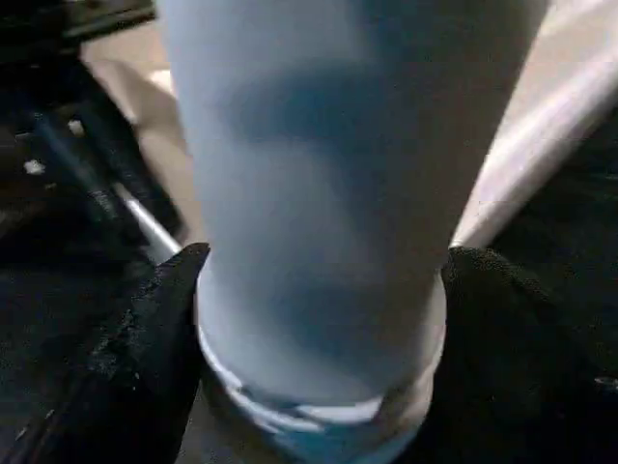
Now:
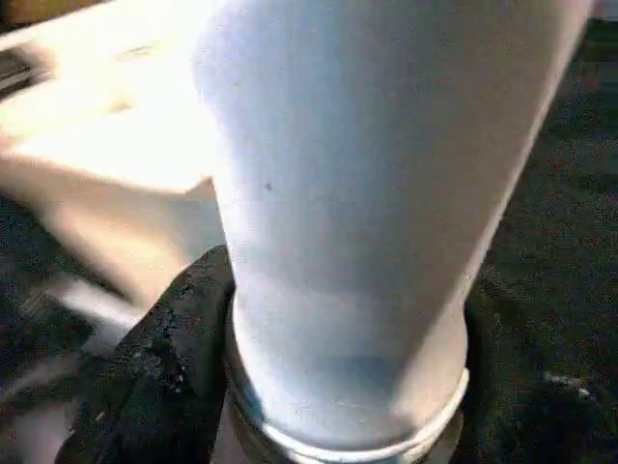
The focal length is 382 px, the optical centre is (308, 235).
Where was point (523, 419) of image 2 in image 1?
on the gripper
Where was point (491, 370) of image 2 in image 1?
on the gripper
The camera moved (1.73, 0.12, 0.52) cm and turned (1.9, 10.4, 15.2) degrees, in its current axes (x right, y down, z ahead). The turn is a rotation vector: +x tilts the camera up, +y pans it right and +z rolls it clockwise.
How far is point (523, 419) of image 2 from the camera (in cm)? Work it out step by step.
In image 1: it moves with the camera, so can't triangulate
Depth by eye ≈ 6.1 cm
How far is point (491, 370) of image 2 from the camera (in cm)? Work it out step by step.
In image 1: it moves with the camera, so can't triangulate
Depth by eye ≈ 6.8 cm
